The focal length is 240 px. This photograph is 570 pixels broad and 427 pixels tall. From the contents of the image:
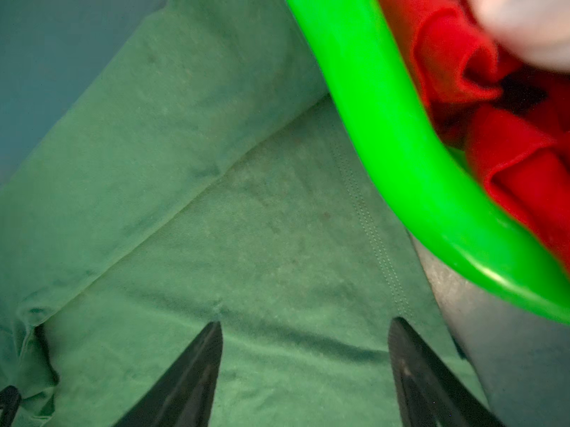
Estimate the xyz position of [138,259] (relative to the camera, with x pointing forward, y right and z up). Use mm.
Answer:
(212, -124, -36)

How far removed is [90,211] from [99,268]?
5.0 cm

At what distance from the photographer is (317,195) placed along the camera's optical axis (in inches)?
6.09

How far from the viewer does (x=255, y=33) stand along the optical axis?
5.57 inches

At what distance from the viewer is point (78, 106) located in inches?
7.59

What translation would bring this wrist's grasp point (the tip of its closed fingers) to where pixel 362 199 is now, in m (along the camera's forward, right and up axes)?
(0.051, 0.045, 0.055)

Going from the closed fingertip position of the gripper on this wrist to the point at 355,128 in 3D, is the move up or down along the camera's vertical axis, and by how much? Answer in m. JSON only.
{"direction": "up", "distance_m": 0.066}

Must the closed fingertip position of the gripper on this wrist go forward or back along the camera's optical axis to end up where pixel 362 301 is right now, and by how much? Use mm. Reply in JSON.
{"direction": "forward", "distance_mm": 67}

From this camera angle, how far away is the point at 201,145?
0.556 ft

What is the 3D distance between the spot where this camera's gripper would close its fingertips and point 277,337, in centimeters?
10.3

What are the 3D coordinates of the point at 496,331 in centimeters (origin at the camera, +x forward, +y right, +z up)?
(14.4, 13.0, -6.8)

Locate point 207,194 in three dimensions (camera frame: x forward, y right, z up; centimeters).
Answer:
(17.8, -5.6, 1.3)

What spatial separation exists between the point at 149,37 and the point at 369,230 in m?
0.190

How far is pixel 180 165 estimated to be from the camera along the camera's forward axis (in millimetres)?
178

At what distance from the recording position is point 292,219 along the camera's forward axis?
16.3 cm

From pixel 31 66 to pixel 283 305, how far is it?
0.875 ft

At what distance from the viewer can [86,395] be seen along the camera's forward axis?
0.283 meters

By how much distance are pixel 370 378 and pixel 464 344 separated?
0.066 meters

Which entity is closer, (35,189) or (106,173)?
(106,173)

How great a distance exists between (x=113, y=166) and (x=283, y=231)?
14.5 cm

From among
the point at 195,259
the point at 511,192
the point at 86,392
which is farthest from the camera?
the point at 86,392

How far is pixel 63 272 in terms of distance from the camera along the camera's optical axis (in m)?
0.243

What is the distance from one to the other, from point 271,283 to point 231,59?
0.145 meters

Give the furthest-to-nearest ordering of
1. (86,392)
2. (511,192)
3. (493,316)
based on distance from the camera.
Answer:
(86,392)
(493,316)
(511,192)

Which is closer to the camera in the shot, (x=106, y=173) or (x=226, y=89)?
(x=226, y=89)

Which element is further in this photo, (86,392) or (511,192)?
(86,392)

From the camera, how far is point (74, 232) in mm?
226
